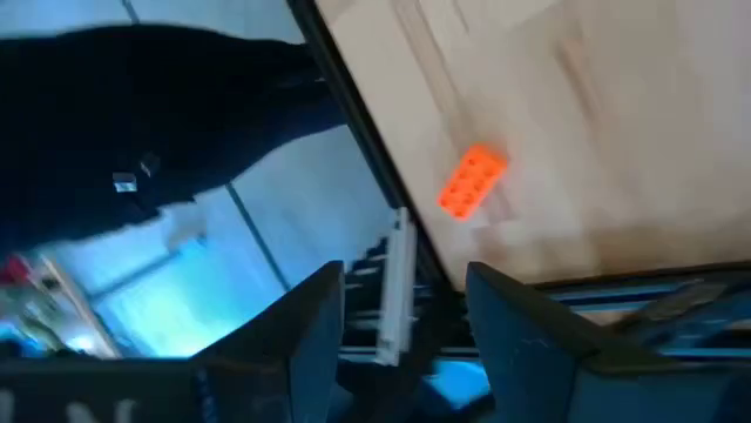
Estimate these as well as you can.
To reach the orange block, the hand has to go right.
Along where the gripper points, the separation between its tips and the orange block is 21.8 centimetres.
